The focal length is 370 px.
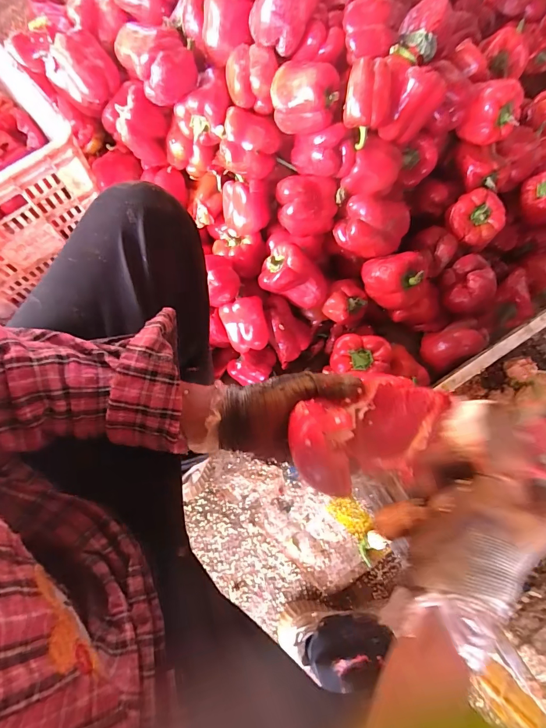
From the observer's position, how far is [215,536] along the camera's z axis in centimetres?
70.9

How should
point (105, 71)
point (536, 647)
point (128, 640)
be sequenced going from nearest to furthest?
point (128, 640) < point (536, 647) < point (105, 71)

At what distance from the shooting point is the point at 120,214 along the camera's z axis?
0.357 meters

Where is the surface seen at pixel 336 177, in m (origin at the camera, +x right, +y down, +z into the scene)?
(0.105, -0.310, 0.623)

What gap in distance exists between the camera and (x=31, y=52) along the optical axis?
65.9 centimetres

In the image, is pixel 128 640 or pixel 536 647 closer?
pixel 128 640

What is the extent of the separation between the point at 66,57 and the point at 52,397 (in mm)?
650

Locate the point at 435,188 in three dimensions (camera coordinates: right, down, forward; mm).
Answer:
(309, -334, 713)

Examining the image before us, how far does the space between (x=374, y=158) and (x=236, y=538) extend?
2.318 feet

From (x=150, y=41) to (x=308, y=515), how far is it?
852mm

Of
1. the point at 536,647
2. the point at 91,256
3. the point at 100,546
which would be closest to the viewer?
the point at 100,546

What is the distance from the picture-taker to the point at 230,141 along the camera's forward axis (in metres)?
0.610

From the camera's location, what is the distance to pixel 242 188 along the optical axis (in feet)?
2.099

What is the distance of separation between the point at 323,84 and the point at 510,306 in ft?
1.649

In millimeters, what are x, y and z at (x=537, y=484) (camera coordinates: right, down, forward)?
(174, 79, 246)

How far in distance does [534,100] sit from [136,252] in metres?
0.977

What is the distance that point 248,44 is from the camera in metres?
0.579

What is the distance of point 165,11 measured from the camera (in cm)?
63.9

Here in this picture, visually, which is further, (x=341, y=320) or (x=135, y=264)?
(x=341, y=320)

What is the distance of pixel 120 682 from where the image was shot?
0.253 m

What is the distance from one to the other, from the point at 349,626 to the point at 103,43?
40.61 inches

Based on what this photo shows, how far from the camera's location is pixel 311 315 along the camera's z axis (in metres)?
0.740
